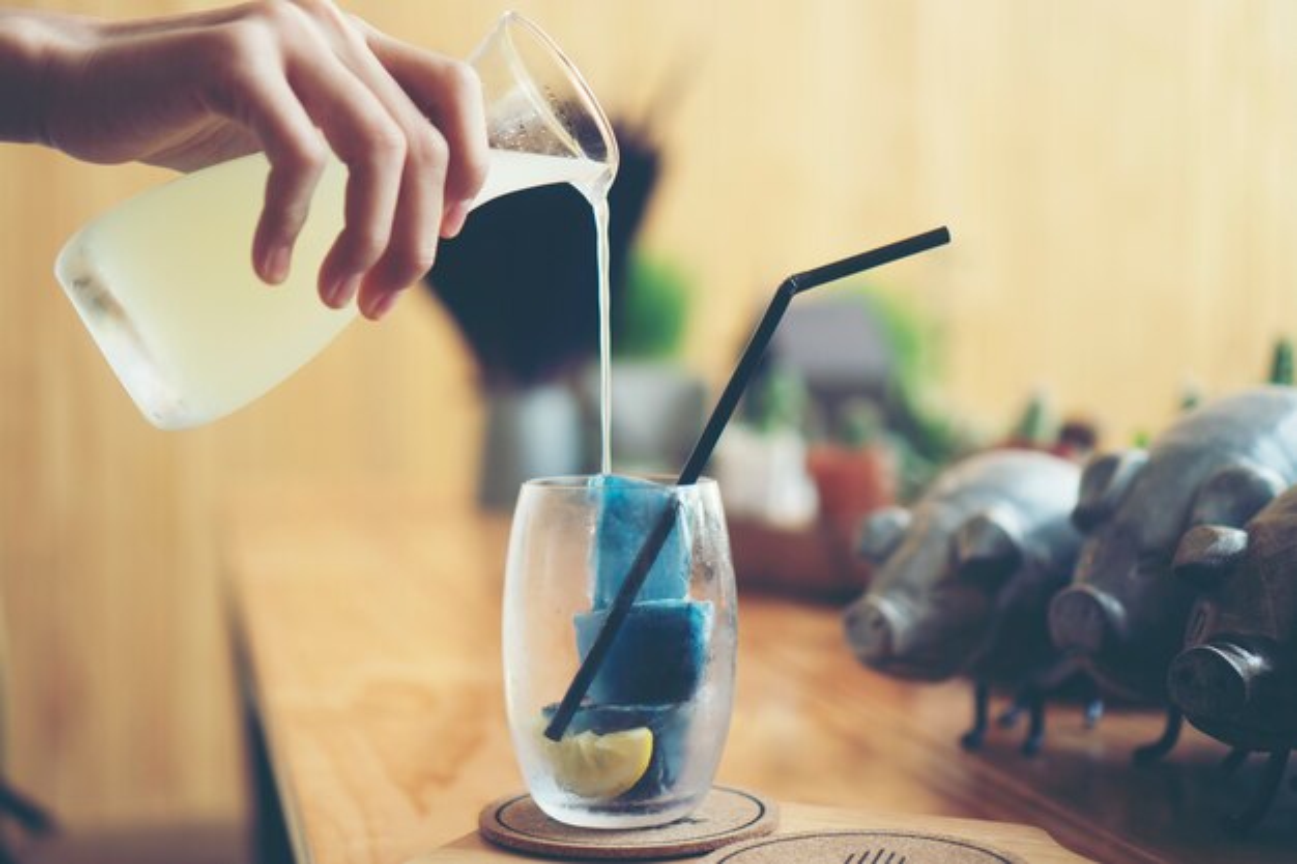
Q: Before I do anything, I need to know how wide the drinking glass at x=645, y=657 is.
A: 7.3 centimetres.
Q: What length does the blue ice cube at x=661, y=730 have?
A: 4.5 centimetres.
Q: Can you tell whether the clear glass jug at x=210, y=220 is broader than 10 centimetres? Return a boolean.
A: False
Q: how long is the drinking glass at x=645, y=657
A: 11.1 centimetres.
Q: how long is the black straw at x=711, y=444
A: 20.2 centimetres.
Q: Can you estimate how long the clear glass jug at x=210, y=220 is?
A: 20.0 centimetres.
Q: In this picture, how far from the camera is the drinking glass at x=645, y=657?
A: 76.5 centimetres.
